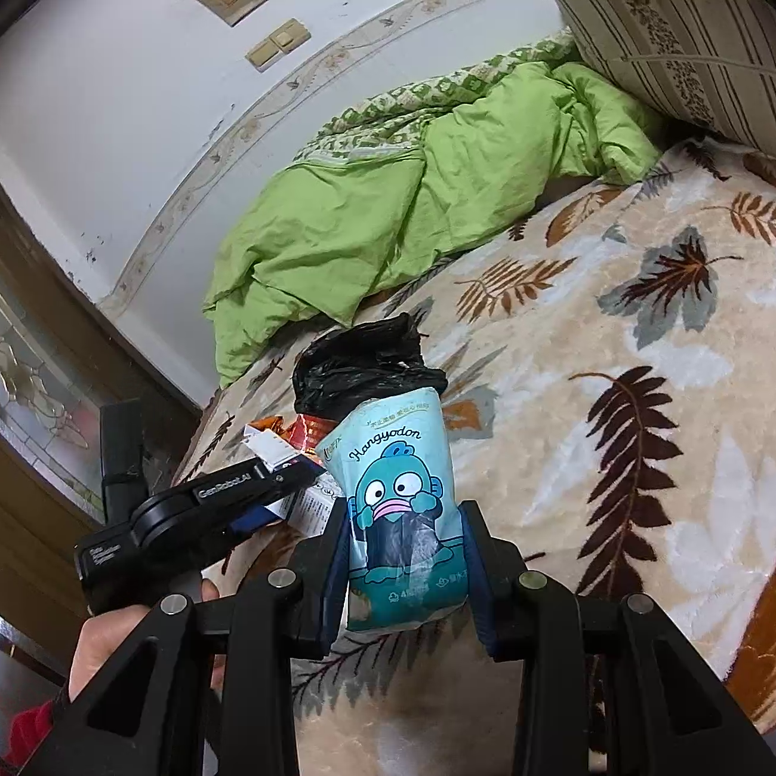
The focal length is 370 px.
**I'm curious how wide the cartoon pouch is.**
3.2 cm.

